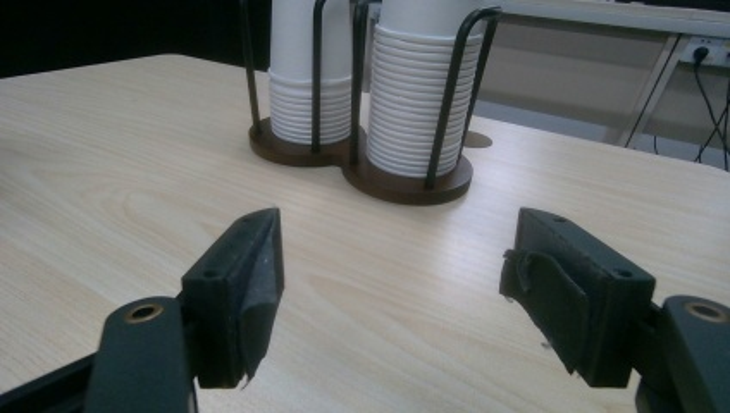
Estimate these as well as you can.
### Estimate depth: pixel (226, 184).
Approximately 11.0 in.

### Calculate the distance from pixel (646, 350) to the holder at pixel (405, 183).
Just about 8.5 in.

### From the viewpoint of this shot, is pixel (55, 332) under 14 in away? Yes or no?
Yes.

### How far is the holder at pixel (405, 183) from where the picture was taken?
Depth: 10.9 in.

### What's the camera's distance to pixel (216, 357)?
It's about 2.7 in away.

